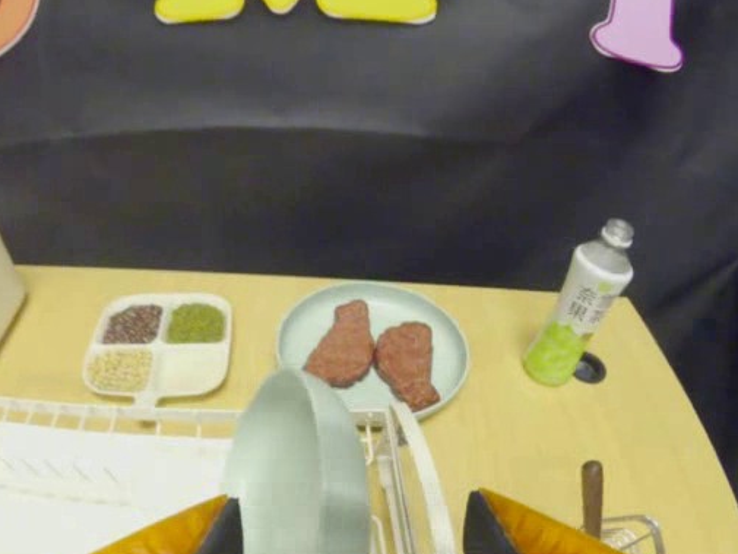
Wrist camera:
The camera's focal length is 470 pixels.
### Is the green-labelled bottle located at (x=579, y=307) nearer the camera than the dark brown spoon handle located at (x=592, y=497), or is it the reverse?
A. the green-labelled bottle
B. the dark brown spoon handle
B.

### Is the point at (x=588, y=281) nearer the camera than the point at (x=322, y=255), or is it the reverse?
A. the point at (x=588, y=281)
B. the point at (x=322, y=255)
A.

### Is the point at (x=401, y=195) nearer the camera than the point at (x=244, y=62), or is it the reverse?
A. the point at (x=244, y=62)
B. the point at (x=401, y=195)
A.

